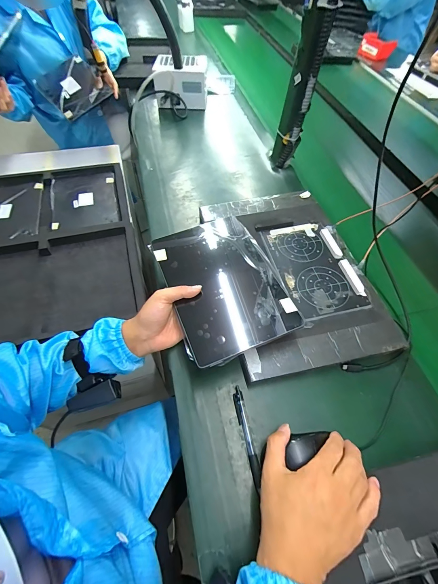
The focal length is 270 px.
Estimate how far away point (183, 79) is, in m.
0.821
